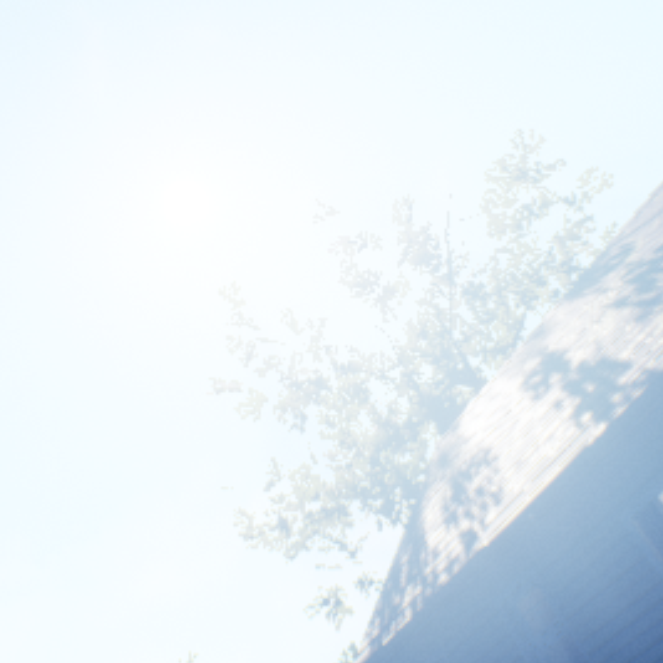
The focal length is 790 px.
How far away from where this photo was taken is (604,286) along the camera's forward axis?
14833mm

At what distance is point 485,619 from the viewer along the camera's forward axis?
12.7 meters

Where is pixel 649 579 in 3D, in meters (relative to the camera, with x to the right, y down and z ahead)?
(4.08, 3.12, 10.53)

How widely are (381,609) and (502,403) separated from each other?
185 inches

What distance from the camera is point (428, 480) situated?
18.9 meters

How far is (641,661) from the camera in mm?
10672

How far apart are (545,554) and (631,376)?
2946 mm

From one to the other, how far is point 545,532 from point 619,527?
1.24m

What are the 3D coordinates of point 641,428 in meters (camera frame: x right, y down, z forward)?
(4.06, 1.21, 10.52)

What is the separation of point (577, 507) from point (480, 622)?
2.74 meters

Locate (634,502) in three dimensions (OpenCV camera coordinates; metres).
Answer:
(3.97, 2.18, 10.65)

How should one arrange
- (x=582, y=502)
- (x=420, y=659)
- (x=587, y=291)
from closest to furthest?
(x=582, y=502) → (x=420, y=659) → (x=587, y=291)

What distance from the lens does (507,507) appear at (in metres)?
12.4

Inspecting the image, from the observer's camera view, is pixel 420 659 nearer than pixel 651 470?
No

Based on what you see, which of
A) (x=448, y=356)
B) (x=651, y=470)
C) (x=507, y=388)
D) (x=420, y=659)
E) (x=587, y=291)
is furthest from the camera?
(x=448, y=356)

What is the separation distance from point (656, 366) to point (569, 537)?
2.85 metres

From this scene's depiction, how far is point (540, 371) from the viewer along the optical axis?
50.8 feet

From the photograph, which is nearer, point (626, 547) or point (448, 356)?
point (626, 547)

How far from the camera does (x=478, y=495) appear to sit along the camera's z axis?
14276mm

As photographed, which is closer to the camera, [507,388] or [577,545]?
[577,545]

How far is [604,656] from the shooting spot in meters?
11.1

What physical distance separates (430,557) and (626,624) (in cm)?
440

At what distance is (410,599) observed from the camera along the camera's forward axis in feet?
46.7
